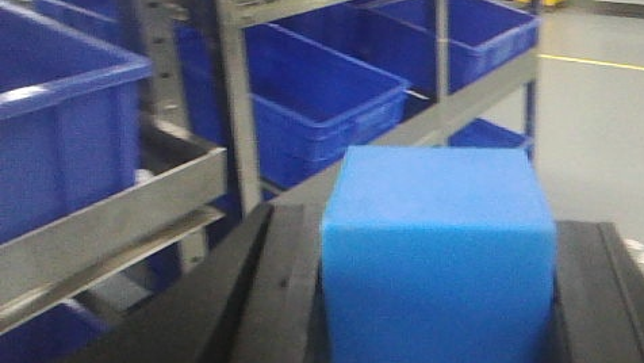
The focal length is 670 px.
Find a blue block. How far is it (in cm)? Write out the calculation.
Position in the image: (436, 285)
Edges: (324, 285), (552, 285)
Size in the image = 552 - 324 = 228 px
True size ≈ 3.3 cm
Depth = focal length * true size / size in the image = 670 * 3.3 / 228 = 9.7 cm
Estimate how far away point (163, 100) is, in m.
0.91
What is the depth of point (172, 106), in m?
0.92
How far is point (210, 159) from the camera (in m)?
0.84
